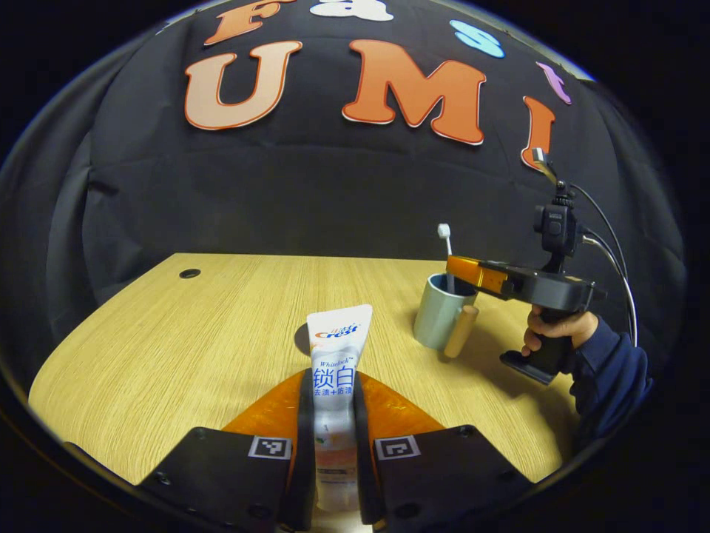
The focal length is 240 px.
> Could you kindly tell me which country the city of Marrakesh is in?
Marrakesh is in Morocco.
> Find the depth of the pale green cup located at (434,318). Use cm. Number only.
33.0
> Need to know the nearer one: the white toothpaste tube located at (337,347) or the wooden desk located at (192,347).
white toothpaste tube
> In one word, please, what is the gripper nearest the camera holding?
Toothpaste
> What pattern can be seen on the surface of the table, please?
Light wood grain
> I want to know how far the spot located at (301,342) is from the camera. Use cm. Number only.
33.8
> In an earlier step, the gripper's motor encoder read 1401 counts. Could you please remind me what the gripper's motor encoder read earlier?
1401 counts
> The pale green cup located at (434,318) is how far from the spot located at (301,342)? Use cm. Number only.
20.5
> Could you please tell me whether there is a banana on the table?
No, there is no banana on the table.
